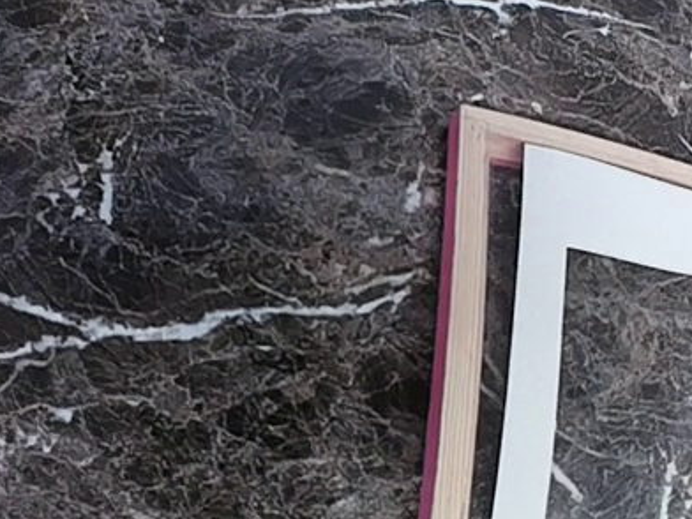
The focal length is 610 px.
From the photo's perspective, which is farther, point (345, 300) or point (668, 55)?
point (668, 55)

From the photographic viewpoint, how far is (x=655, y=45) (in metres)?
0.36

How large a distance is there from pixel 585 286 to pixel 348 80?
6.42 inches

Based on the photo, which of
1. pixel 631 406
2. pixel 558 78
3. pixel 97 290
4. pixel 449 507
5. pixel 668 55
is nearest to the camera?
pixel 449 507

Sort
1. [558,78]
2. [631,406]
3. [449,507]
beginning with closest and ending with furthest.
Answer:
[449,507]
[631,406]
[558,78]

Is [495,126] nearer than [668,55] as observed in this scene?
Yes

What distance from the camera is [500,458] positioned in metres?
0.26

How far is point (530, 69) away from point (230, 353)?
0.760ft

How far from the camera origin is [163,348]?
254mm

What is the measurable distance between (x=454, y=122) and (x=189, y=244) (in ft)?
0.47

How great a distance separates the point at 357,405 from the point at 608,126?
0.716 ft

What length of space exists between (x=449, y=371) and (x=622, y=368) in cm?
10.0

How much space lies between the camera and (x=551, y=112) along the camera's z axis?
326 millimetres

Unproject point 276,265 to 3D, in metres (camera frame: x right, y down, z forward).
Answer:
(-0.032, 0.003, 0.273)

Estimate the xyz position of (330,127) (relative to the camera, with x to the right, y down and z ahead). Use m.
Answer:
(-0.007, -0.066, 0.300)

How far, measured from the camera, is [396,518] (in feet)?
0.81

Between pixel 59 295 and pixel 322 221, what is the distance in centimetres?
12.7

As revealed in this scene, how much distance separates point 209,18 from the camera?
0.31 metres

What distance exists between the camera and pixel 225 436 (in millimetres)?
247

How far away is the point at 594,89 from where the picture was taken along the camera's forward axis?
1.107 ft

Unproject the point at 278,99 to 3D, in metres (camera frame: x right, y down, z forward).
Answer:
(-0.034, -0.081, 0.300)

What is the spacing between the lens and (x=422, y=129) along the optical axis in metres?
0.31

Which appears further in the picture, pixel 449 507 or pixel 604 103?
pixel 604 103
